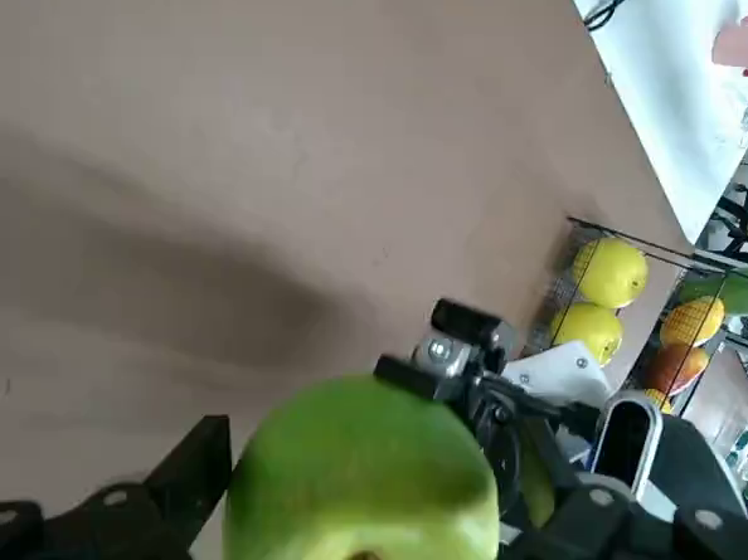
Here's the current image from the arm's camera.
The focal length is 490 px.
1. Give the lateral move that would center the gripper on the green apple at (362,471). Report lengths in cm. Use a full sentence.
Laterally, the green apple at (362,471) lies away from the gripper tips by 0.2 centimeters left.
